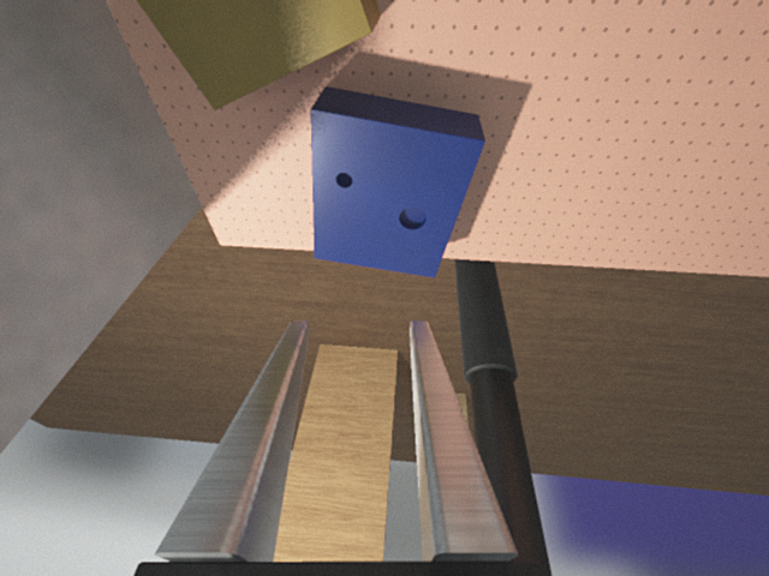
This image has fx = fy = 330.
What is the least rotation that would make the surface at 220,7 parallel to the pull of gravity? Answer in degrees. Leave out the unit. 90
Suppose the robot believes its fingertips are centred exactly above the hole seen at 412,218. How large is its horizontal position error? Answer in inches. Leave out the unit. 3
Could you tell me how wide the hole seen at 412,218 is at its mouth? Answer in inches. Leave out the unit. 1
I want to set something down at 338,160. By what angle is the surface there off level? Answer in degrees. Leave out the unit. 0
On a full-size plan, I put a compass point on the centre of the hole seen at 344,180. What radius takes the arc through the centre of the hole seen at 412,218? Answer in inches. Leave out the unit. 3
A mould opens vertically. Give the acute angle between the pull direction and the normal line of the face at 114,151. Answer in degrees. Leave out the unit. 90
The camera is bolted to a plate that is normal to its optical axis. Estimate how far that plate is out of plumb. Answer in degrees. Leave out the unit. 43
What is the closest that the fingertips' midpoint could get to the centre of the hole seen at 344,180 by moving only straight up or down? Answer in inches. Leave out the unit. 2
